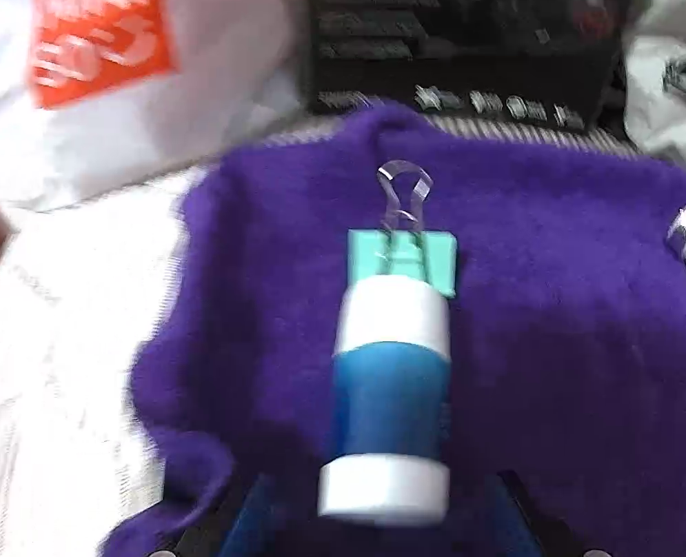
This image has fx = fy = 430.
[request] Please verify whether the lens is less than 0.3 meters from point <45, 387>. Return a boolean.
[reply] True
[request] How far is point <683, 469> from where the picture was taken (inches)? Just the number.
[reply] 4.5
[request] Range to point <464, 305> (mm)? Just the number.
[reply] 171
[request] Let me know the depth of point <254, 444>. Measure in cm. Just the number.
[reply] 13.5
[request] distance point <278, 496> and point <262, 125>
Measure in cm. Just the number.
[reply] 23.2
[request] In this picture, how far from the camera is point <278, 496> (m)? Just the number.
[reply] 0.125
